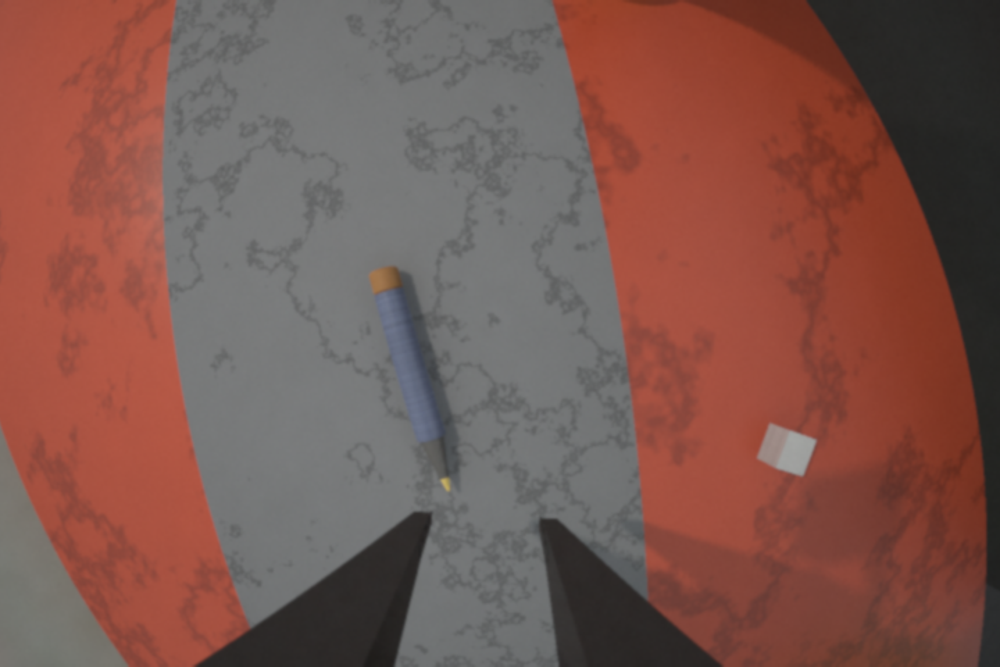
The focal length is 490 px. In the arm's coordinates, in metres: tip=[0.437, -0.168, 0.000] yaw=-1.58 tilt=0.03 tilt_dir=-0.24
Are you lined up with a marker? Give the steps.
Marker: at (410, 367)
Where the gripper would land: (487, 466)
Offset right in the picture ≈ -0.038 m
Offset up in the picture ≈ 0.049 m
Picture right, in the arm's axes = (cos(yaw), sin(yaw)) = (cos(-1.58), sin(-1.58)) = (-0.009, -1.000)
Picture up, in the arm's axes = (-sin(yaw), cos(yaw)) = (1.000, -0.009)
Move = offset right × picture right + offset up × picture up = -0.038 × (-0.009, -1.000) + 0.049 × (1.000, -0.009) = (0.049, 0.038) m
New position = tip + move = (0.437, -0.168) + (0.049, 0.038) = (0.486, -0.130) m
Distance to move = √(0.049² + 0.038²) = 0.062 m
Lined up (within 0.02 m)? 0.062 ≥ 0.02, so no
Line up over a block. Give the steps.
Block: at (786, 449)
Where the gripper would land: (487, 466)
Offset right in the picture ≈ 0.156 m
Offset up in the picture ≈ 0.014 m
Picture right, in the arm's axes = (cos(yaw), sin(yaw)) = (cos(-1.58), sin(-1.58)) = (-0.009, -1.000)
Picture up, in the arm's axes = (-sin(yaw), cos(yaw)) = (1.000, -0.009)
Move = offset right × picture right + offset up × picture up = 0.156 × (-0.009, -1.000) + 0.014 × (1.000, -0.009) = (0.013, -0.156) m
New position = tip + move = (0.437, -0.168) + (0.013, -0.156) = (0.450, -0.324) m
Distance to move = √(0.013² + (-0.156)²) = 0.157 m
Already lined up (within 0.02 m)? 0.157 ≥ 0.02, so no
